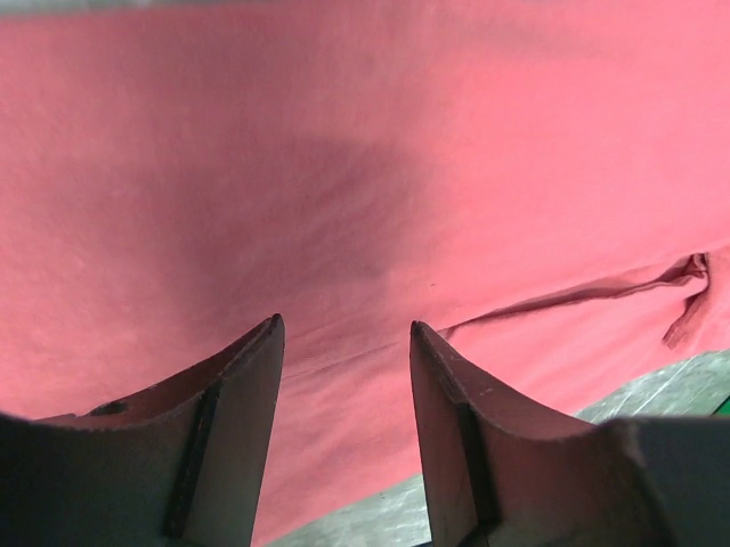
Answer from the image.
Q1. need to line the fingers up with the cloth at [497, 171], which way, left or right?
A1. Right

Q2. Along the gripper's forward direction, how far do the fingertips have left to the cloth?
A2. 0.06 meters

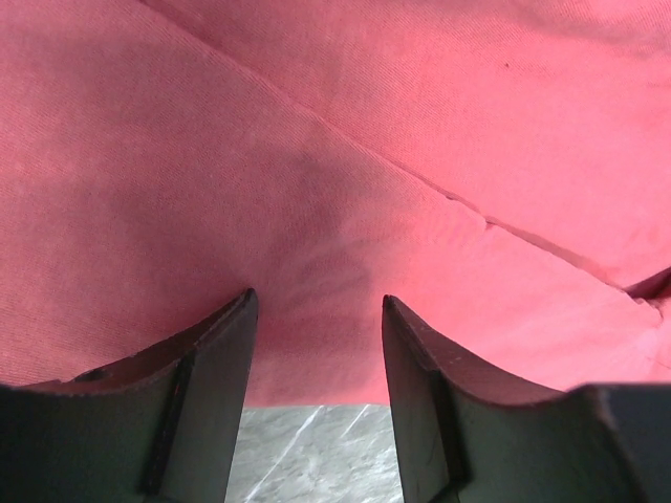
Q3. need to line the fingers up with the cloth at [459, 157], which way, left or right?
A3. Right

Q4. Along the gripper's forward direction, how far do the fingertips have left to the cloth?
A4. 0.05 meters

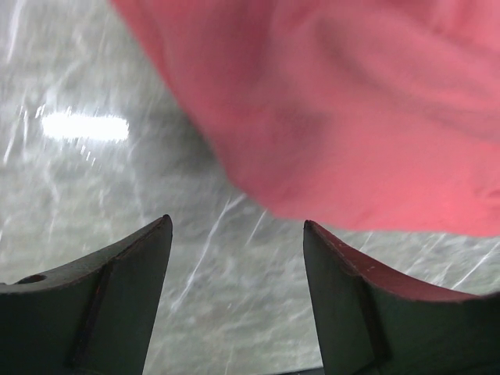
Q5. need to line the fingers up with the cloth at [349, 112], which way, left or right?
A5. Right

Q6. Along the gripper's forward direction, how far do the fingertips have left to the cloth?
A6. 0.09 meters

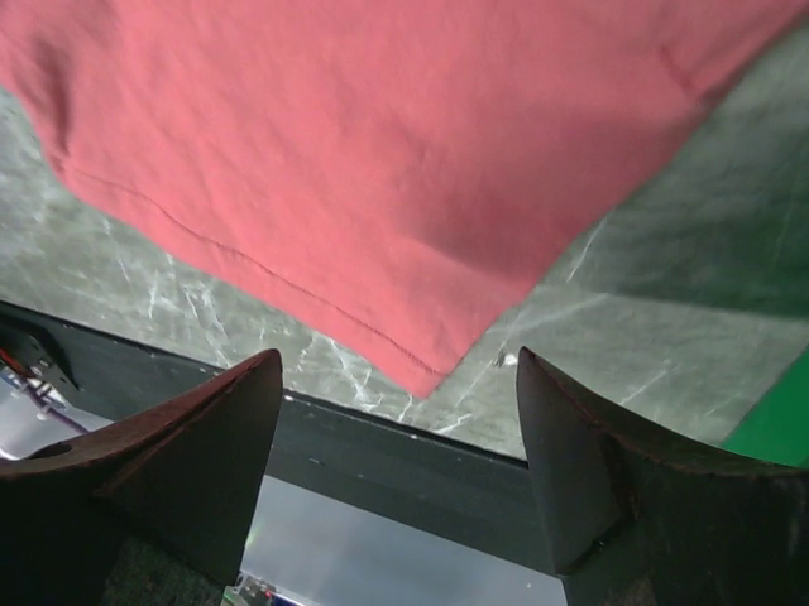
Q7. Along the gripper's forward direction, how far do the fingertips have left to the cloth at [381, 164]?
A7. 0.06 meters

